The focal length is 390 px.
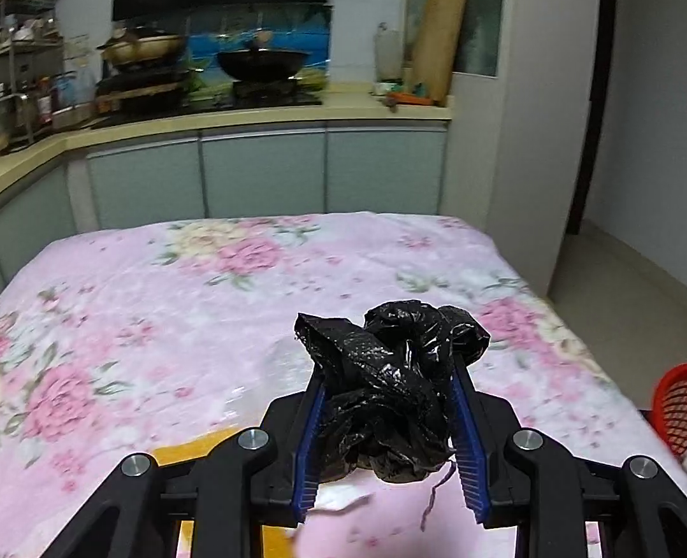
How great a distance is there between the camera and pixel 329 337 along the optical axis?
10.9 centimetres

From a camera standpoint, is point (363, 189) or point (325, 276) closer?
point (325, 276)

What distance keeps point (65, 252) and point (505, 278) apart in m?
0.573

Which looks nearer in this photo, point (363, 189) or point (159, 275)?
point (159, 275)

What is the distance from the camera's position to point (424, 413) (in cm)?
9.3

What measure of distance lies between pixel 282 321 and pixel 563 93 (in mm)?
975

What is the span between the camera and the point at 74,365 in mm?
288

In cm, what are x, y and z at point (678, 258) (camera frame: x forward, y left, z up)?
(152.8, -176.6, 9.9)

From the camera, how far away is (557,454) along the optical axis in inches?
2.48

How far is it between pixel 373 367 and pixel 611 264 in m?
2.321

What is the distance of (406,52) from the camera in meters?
1.415

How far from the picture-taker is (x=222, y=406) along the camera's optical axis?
0.272 m

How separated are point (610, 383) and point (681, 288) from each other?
6.471 ft

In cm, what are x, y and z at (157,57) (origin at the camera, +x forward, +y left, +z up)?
(101.3, 61.7, 69.5)

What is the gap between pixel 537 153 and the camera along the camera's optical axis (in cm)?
93.5

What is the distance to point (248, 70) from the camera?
1.102 meters

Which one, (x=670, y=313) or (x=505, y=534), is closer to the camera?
(x=505, y=534)

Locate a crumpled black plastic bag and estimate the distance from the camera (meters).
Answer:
(387, 377), 0.097 meters
